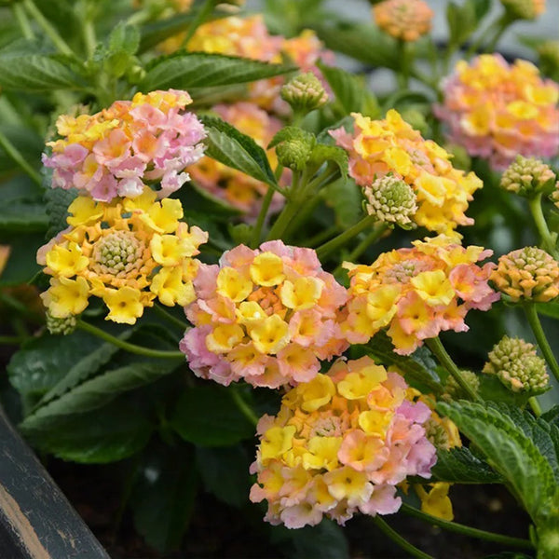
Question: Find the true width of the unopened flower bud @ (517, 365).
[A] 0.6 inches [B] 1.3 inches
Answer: [A] 0.6 inches

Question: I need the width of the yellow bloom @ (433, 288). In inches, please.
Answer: 0.4 inches

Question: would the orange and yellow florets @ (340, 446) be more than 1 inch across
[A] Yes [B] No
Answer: [A] Yes

